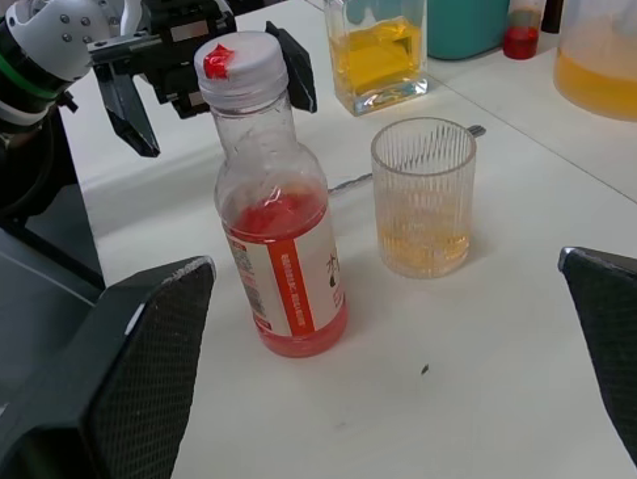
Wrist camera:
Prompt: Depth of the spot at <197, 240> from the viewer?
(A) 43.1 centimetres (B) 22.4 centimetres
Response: (A) 43.1 centimetres

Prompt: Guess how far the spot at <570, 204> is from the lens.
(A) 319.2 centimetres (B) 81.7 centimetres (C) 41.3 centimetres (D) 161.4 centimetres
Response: (C) 41.3 centimetres

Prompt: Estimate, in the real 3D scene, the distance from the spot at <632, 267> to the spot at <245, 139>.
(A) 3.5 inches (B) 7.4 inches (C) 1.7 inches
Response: (B) 7.4 inches

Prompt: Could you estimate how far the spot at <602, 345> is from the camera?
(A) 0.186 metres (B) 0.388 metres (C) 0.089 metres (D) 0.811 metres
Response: (C) 0.089 metres

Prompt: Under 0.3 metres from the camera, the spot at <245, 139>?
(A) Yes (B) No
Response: (A) Yes

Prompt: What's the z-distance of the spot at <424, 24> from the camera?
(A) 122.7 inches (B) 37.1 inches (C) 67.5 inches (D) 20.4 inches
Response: (D) 20.4 inches

